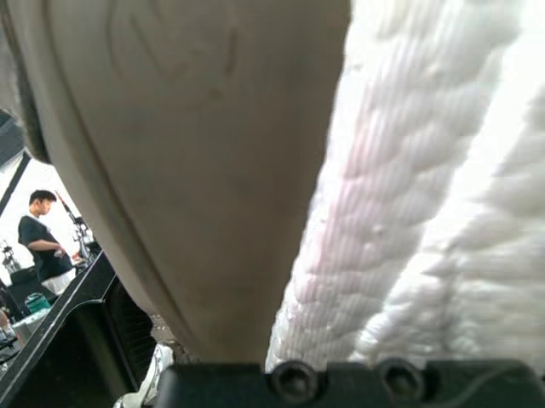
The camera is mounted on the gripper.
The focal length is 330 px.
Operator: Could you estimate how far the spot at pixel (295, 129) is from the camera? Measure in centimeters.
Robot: Approx. 5.8 centimeters
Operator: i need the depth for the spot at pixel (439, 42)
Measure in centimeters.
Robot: Approx. 4.1 centimeters
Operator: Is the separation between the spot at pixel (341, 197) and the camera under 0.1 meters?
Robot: Yes
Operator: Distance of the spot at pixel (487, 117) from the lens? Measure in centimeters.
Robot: Approx. 4.4 centimeters
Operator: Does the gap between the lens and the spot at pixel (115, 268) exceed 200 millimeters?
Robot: No
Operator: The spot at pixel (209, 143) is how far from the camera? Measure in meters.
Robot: Approx. 0.059 meters
